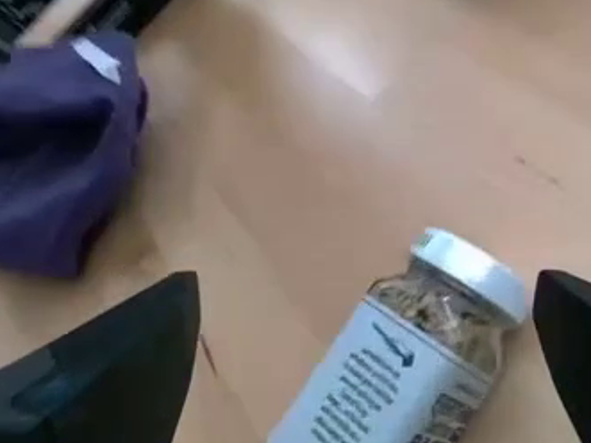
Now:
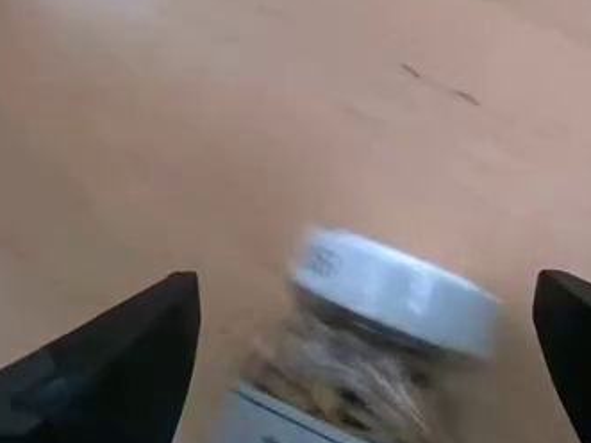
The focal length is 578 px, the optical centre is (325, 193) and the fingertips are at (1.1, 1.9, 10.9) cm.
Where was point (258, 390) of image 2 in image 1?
[375, 301]
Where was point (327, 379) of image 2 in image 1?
[413, 301]
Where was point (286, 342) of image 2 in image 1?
[395, 281]
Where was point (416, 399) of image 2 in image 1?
[460, 323]
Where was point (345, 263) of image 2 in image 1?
[438, 243]
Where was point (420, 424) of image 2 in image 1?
[459, 334]
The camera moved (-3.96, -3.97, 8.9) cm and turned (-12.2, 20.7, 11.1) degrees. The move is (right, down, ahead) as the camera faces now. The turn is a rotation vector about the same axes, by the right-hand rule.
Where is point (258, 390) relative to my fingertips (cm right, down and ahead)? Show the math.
Same point in image 1: (375, 301)
Lens distortion: small
With the camera's turn undone = (375, 301) rotated by (12.2, -20.7, -11.1) degrees = (172, 186)
Disparity in y = 186 - 390 = -204 px
Pixels from centre = 186 - 193 = -7 px
Depth = (focal length * move down - pixels from centre * move ahead) / disparity = (578 * (-3.97) - (-7) * 8.9) / (-204) = (-2294.66 - (-62.3)) / (-204) = -2232.36 / (-204) = 10.9 cm
Right of the camera = (x - centre x) * depth / focal length = (258 - 325) * 10.9 / 578 = -1.3 cm
Down from the camera = (y - centre y) * depth / focal length = (390 - 193) * 10.9 / 578 = 3.7 cm
From the fingertips = (right, down, depth) - fingertips = (-1.3, 3.7, 10.9) - (1.1, 1.9, 10.9) = (-2.4, 1.8, 0.0) cm
Between the fingers? maybe
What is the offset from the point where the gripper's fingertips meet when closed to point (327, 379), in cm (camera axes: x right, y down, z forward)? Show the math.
Same point in image 1: (413, 301)
Lens distortion: small
With the camera's turn undone = (413, 301) rotated by (12.2, -20.7, -11.1) degrees = (210, 178)
Disparity in y = 178 - 379 = -201 px
Pixels from centre = 178 - 193 = -15 px
Depth = (focal length * move down - pixels from centre * move ahead) / disparity = (578 * (-3.97) - (-15) * 8.9) / (-201) = (-2294.66 - (-133.5)) / (-201) = -2161.16 / (-201) = 10.8 cm
Right of the camera = (x - centre x) * depth / focal length = (327 - 325) * 10.8 / 578 = 0.0 cm
Down from the camera = (y - centre y) * depth / focal length = (379 - 193) * 10.8 / 578 = 3.5 cm
From the fingertips = (right, down, depth) - fingertips = (0.0, 3.5, 10.8) - (1.1, 1.9, 10.9) = (-1.1, 1.6, -0.1) cm
Between the fingers? maybe
